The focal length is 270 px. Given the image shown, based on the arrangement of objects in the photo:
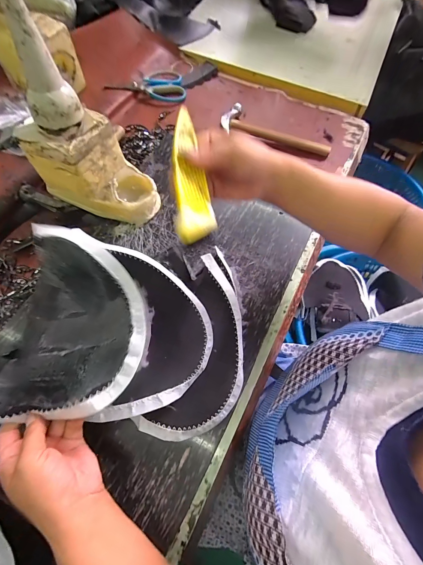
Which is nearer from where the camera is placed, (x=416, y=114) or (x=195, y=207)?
(x=195, y=207)

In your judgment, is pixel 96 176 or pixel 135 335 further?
pixel 96 176

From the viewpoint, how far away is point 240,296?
0.424 m

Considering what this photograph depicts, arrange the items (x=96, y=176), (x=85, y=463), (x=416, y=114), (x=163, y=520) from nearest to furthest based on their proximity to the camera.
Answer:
(x=85, y=463)
(x=163, y=520)
(x=96, y=176)
(x=416, y=114)

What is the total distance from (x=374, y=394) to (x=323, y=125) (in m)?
0.629

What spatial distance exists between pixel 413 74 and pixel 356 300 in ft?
2.213

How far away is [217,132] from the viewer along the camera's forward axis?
278 mm

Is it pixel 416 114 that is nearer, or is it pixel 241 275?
pixel 241 275

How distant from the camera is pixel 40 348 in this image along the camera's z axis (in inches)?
11.25

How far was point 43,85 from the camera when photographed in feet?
1.226

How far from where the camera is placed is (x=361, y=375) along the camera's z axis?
9.29 inches

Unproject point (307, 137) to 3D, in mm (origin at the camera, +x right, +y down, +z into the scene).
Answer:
(216, -323, 625)

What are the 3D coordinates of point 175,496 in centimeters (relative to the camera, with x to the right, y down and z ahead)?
(-4.4, 26.1, 31.4)

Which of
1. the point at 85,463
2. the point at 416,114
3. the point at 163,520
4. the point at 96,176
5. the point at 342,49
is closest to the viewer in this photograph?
the point at 85,463

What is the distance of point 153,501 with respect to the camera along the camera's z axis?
0.311 meters

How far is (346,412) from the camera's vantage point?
8.86 inches

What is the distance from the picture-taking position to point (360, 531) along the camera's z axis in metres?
0.155

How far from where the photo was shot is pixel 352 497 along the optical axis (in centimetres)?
17.6

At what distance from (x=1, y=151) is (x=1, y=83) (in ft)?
0.720

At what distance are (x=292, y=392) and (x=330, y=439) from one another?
0.063m

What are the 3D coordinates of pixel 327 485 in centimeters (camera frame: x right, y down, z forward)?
(8.4, 14.8, 18.8)

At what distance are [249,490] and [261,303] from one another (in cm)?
25.0

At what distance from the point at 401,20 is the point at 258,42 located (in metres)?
0.467
